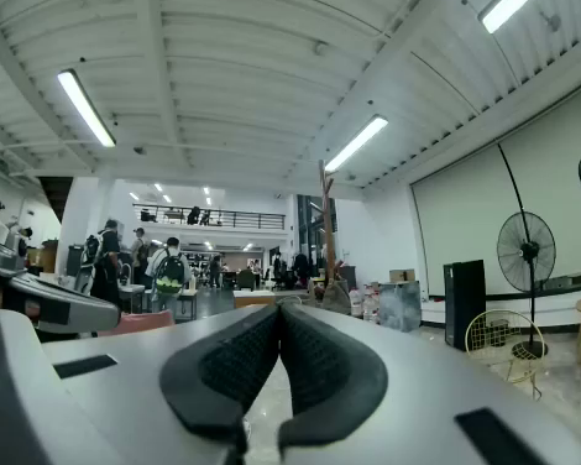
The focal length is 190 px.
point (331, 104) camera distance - 206.6 centimeters
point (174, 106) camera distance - 184.6 centimeters
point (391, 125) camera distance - 241.7 centimeters
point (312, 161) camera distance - 318.2 centimeters
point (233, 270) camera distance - 673.1 centimeters
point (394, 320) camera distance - 308.1 centimeters
